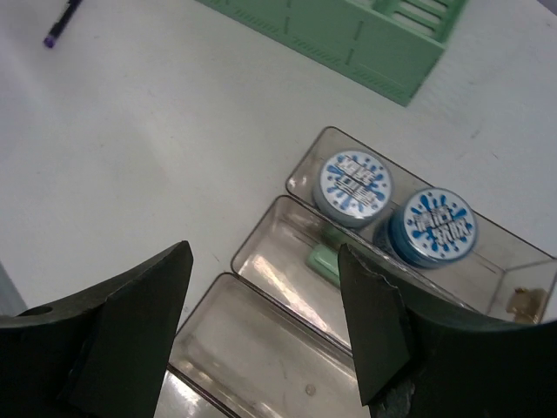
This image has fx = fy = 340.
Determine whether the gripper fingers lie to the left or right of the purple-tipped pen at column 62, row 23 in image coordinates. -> Right.
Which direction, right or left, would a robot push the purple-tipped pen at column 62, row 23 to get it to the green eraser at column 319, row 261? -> Right.
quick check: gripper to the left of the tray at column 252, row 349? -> No.
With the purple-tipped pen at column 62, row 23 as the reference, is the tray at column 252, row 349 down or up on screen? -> Down.
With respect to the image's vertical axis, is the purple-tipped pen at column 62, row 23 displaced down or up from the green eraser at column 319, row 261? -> Up.
